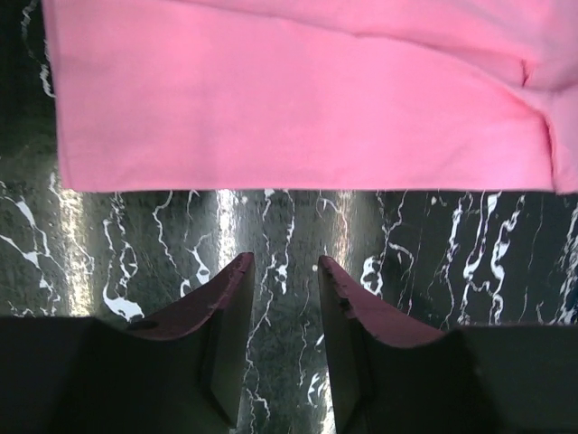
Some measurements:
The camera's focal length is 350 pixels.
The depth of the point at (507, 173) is 0.361 meters.
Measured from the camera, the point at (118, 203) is 0.248 meters away.
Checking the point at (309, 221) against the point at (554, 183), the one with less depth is the point at (309, 221).
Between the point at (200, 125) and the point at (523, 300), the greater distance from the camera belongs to the point at (523, 300).
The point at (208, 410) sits 0.076 meters from the camera.
